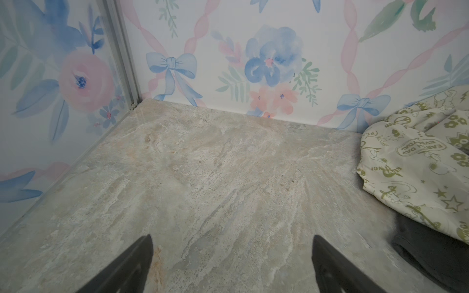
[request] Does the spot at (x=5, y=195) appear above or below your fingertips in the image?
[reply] above
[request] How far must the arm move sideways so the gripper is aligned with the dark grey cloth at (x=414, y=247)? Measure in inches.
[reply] right: 11.3
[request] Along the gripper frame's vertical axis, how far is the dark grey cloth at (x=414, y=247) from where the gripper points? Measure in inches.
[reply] down: 6.0
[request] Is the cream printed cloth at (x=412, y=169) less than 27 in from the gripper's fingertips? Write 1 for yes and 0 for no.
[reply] 1
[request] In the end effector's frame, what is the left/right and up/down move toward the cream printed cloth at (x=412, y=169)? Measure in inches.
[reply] right: 14.4 / down: 3.5
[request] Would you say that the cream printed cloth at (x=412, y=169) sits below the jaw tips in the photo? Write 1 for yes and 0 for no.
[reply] 0
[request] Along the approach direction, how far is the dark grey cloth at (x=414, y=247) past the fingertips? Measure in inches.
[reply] 4.0
